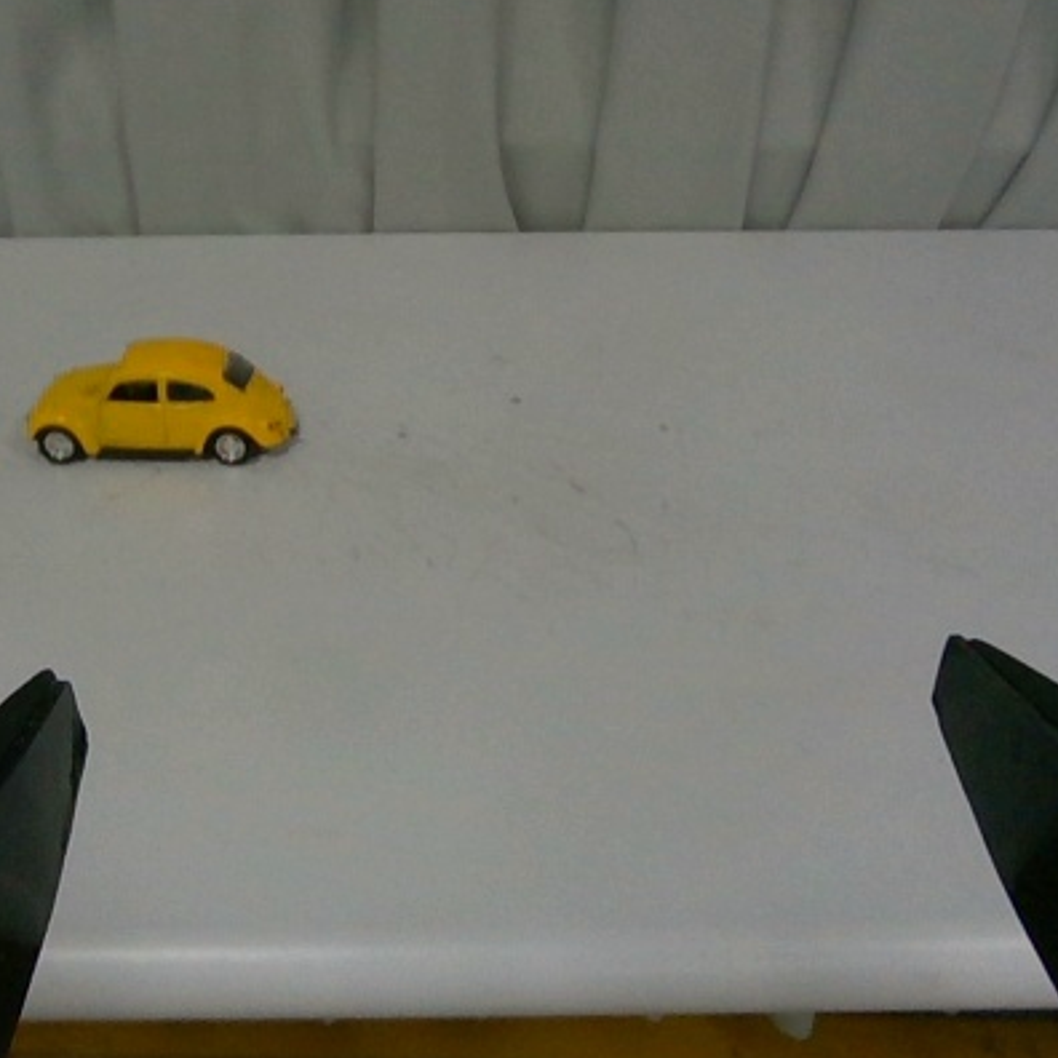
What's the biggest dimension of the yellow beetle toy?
110 mm
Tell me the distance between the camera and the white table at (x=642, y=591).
445 mm
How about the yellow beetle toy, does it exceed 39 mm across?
Yes
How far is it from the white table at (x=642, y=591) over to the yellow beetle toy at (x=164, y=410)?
216 mm
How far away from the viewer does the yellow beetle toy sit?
454 mm
